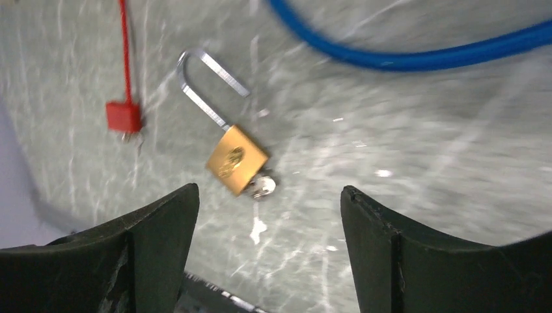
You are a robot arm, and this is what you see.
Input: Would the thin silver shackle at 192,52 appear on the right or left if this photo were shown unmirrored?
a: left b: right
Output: a: left
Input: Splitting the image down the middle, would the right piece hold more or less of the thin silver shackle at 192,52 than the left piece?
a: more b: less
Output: b: less
